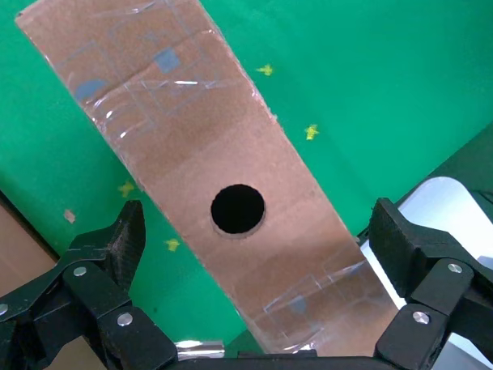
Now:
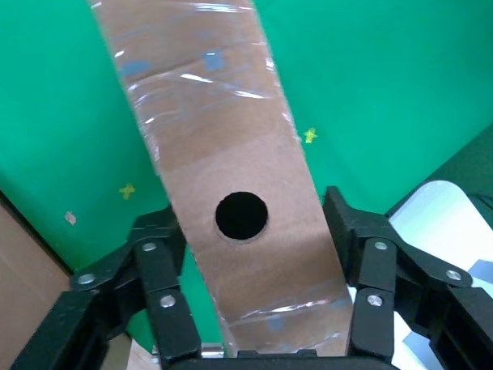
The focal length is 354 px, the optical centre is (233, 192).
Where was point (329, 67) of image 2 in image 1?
[329, 63]
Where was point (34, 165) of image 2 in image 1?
[32, 163]
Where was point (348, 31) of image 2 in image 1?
[349, 26]
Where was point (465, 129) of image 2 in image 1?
[467, 126]
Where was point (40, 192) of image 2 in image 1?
[39, 190]
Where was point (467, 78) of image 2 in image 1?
[470, 74]
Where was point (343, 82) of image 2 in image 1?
[344, 78]
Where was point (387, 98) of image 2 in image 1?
[388, 94]
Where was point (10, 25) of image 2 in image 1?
[6, 21]
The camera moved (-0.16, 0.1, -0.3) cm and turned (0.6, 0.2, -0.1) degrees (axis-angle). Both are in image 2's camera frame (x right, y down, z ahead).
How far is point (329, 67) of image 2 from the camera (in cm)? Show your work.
Same point in image 1: (329, 63)
Lens distortion: small
Corrected for the turn = (329, 63) rotated by (-0.6, -0.2, 0.1) degrees = (328, 67)
Disparity in x = 328 − 329 = -1 px, too small to triangulate
Depth ≈ 38.5 cm
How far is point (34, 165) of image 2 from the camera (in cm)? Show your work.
Same point in image 1: (32, 163)
Lens distortion: small
Corrected for the turn = (32, 163) rotated by (-0.6, -0.2, 0.1) degrees = (31, 166)
Disparity in x = 31 − 34 = -3 px, too small to triangulate
Depth ≈ 32.5 cm
